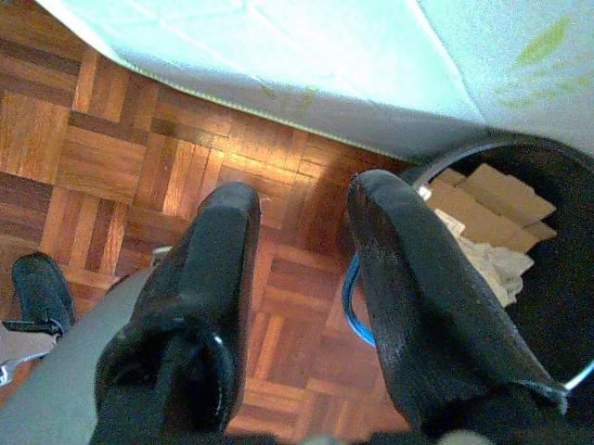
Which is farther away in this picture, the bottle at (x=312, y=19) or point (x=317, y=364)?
The camera can't see the bottle from here.

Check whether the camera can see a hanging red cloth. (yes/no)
no

